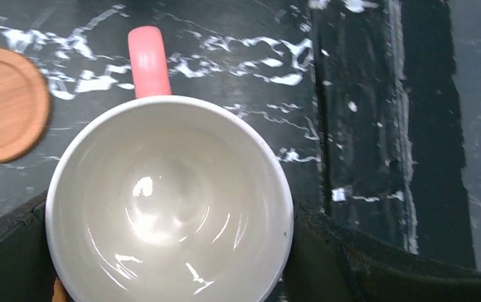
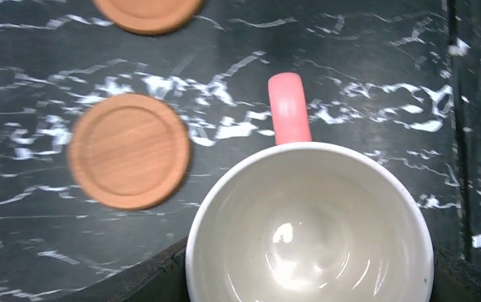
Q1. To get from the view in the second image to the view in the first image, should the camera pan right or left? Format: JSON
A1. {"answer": "right"}

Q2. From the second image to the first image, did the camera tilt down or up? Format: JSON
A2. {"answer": "down"}

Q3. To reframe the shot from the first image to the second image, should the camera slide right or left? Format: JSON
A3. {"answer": "left"}

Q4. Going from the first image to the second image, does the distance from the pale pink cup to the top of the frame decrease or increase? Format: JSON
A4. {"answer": "increase"}

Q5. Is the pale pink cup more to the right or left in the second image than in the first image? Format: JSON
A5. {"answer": "right"}

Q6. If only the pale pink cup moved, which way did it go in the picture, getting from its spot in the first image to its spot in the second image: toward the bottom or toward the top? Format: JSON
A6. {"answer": "toward the bottom"}

